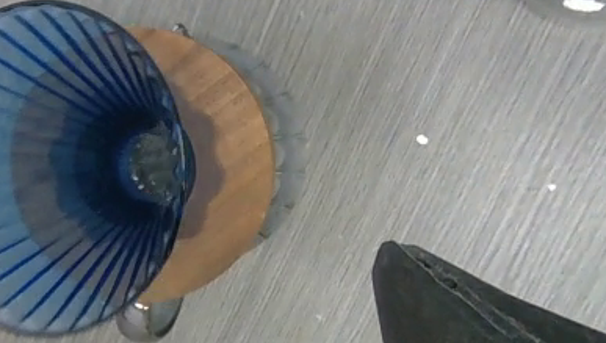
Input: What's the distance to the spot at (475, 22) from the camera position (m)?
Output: About 0.33 meters.
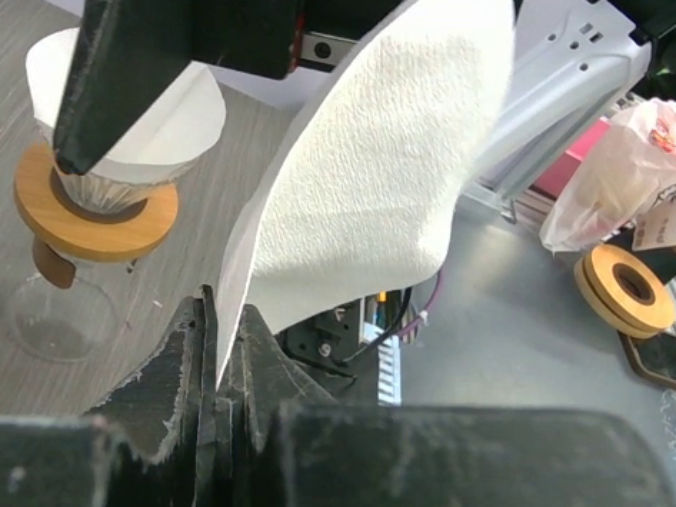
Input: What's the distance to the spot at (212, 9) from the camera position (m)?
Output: About 0.20 meters.
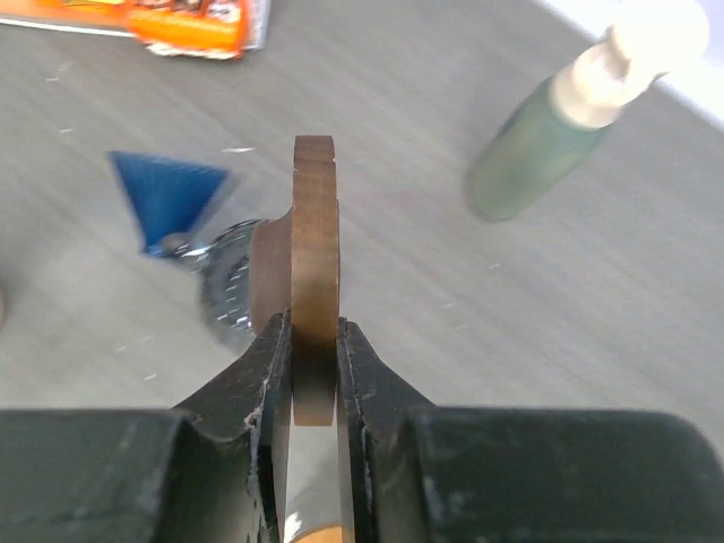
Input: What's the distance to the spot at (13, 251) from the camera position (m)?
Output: About 0.40 meters.
